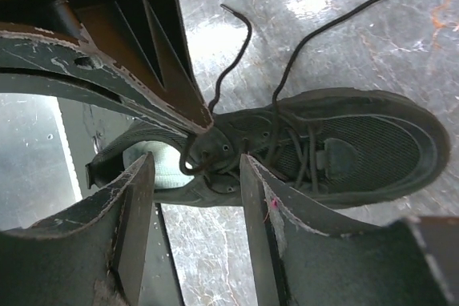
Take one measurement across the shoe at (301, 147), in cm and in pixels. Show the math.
True size: about 17.2 cm
Endpoints: (192, 145), (449, 150)
Size in pixels = sqrt((449 - 192)^2 + (150 - 145)^2) = 257 px
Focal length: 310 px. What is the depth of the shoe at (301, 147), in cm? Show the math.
Depth = focal length * true size / size in pixels = 310 * 17.2 / 257 = 20.7 cm
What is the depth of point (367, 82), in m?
0.27
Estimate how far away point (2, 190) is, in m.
0.49
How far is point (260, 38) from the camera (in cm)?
30.1
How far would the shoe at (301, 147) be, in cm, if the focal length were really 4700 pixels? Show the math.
Depth = focal length * true size / size in pixels = 4700 * 17.2 / 257 = 314.6 cm
